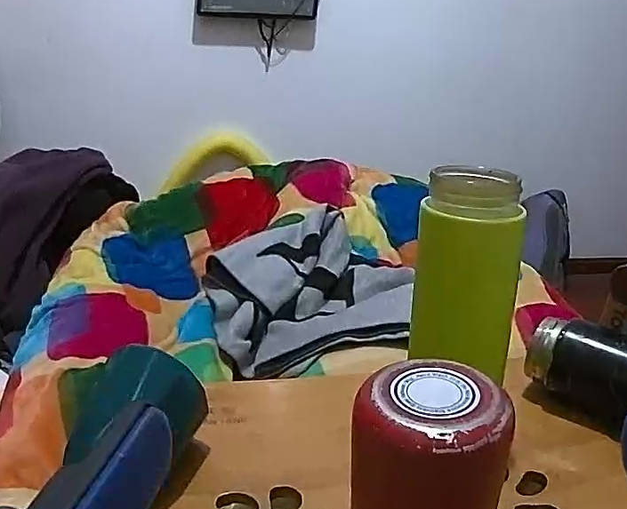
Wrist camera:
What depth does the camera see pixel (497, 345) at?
31.1 centimetres, roughly.

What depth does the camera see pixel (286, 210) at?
93.1 centimetres, roughly.

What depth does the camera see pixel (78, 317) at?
68.8 centimetres, roughly.

